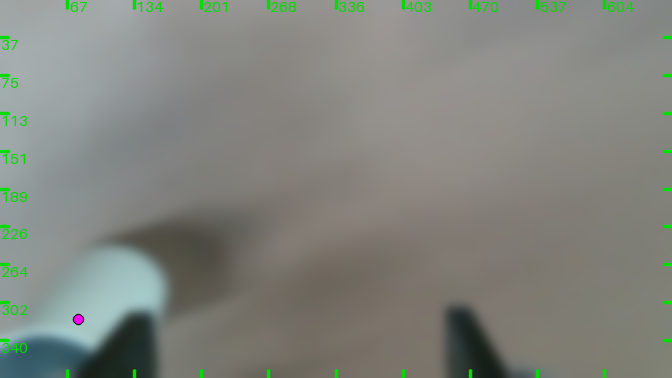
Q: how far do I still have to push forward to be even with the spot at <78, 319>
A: ~12.5 centimeters
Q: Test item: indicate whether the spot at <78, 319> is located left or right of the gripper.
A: Left
